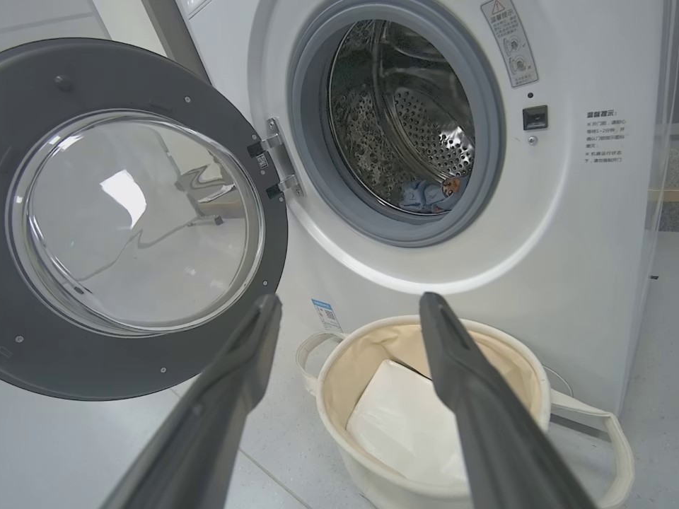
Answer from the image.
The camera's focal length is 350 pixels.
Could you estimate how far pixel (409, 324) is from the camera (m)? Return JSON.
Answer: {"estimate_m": 0.570}
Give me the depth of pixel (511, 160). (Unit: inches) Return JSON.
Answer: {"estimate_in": 15.0}
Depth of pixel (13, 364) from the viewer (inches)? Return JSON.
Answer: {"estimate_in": 15.6}
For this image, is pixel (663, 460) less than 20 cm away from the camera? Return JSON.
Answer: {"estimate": false}
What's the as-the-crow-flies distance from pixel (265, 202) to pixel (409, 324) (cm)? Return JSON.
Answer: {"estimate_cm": 32.0}
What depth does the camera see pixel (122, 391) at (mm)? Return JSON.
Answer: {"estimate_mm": 476}
